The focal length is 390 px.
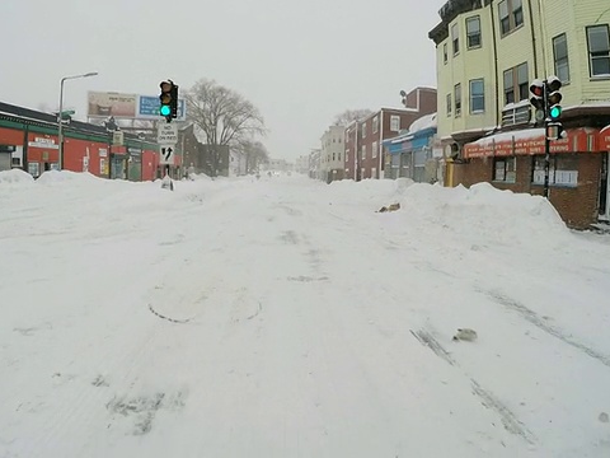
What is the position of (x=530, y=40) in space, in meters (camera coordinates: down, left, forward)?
(-8.11, -9.60, 17.53)

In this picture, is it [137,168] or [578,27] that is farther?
[137,168]

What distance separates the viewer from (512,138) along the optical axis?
1635 centimetres

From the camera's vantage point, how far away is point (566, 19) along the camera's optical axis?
607 inches

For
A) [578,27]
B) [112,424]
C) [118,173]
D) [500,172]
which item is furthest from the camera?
[118,173]

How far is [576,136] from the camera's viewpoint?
1380 cm

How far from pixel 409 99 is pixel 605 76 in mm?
39606

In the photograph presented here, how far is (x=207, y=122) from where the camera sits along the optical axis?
75815 millimetres

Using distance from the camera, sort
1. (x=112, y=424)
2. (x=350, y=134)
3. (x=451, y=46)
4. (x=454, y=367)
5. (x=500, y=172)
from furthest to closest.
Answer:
1. (x=350, y=134)
2. (x=451, y=46)
3. (x=500, y=172)
4. (x=454, y=367)
5. (x=112, y=424)

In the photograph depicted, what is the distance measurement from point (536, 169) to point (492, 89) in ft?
18.0

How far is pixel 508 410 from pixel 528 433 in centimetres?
24

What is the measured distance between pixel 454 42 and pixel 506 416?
24.1 m

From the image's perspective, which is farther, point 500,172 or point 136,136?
point 136,136

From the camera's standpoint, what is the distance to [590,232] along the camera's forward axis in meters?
14.1

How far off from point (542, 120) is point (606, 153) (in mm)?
2482

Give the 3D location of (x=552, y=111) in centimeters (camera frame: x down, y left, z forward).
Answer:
(-320, -666, 1114)

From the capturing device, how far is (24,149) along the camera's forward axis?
92.7 feet

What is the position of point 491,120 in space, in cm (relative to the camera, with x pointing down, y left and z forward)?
(-539, -913, 2008)

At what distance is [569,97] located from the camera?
1504 centimetres

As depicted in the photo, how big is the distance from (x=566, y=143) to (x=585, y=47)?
3918mm

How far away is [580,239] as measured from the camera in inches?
427

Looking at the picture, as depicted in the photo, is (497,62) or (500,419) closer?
(500,419)

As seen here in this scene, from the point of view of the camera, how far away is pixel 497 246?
10183 millimetres
